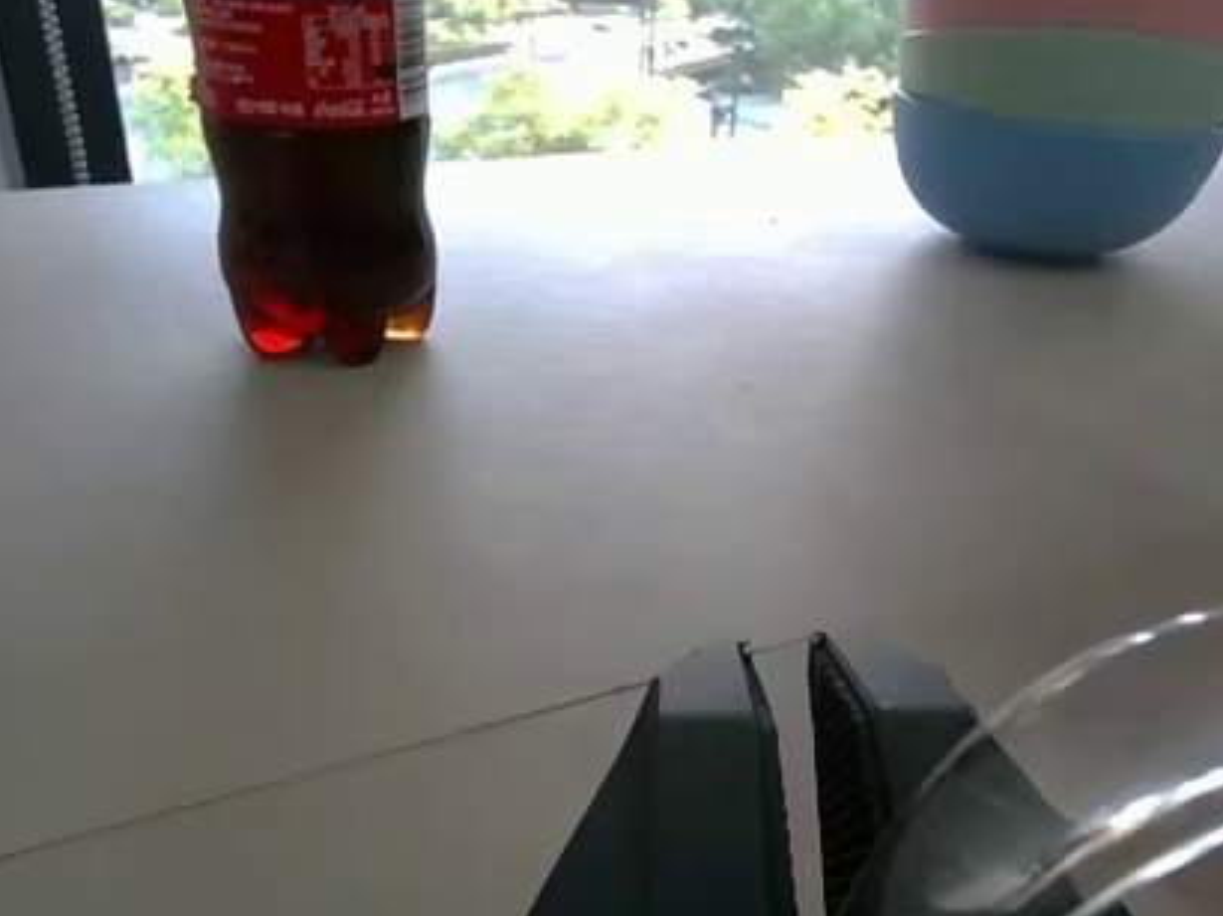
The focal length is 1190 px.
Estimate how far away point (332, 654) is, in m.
0.22
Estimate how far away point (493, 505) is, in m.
0.28
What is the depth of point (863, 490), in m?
0.30
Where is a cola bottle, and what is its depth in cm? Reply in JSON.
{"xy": [305, 7], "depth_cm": 29.2}
